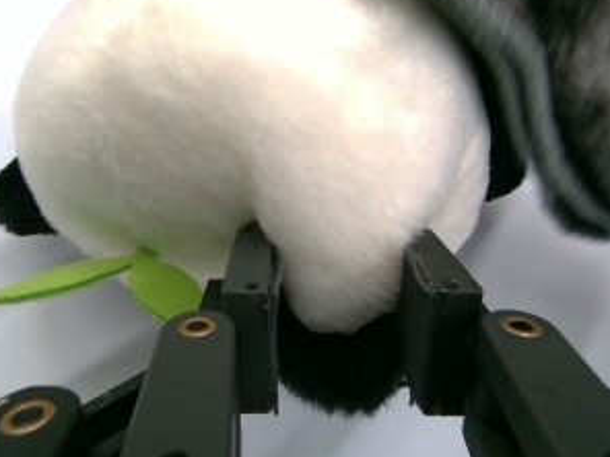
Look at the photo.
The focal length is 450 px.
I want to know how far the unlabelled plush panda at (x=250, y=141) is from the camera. The camera is 85mm from the unlabelled plush panda at (x=250, y=141).
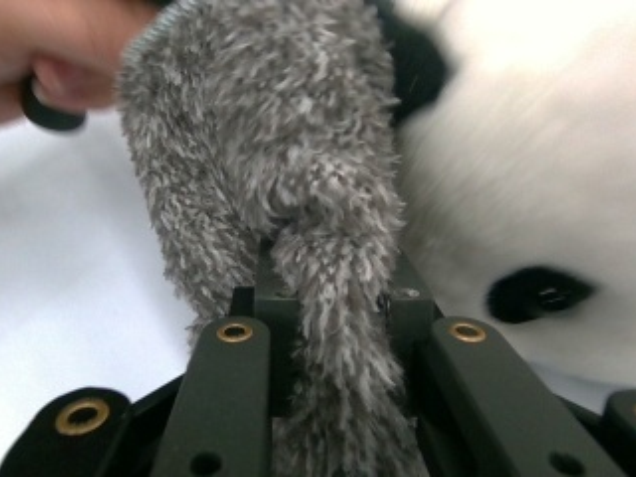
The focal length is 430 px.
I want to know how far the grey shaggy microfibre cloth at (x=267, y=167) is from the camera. The camera is 87mm from the grey shaggy microfibre cloth at (x=267, y=167).
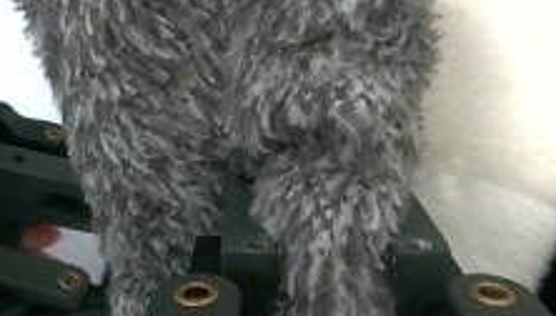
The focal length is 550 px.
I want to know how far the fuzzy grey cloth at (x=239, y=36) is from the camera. The camera is 89mm from the fuzzy grey cloth at (x=239, y=36).
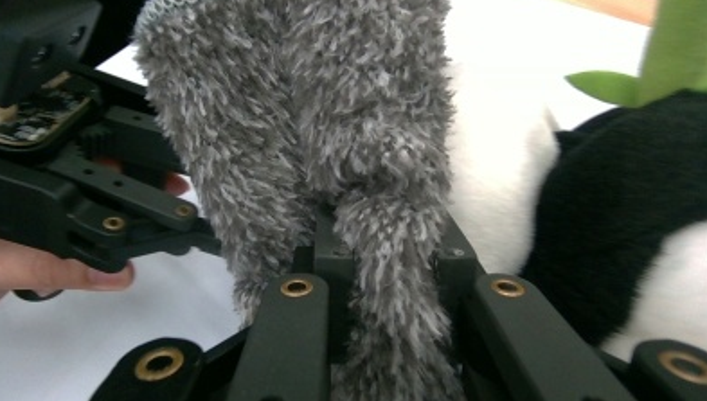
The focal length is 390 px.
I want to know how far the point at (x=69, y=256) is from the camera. The camera is 126mm from the point at (x=69, y=256).
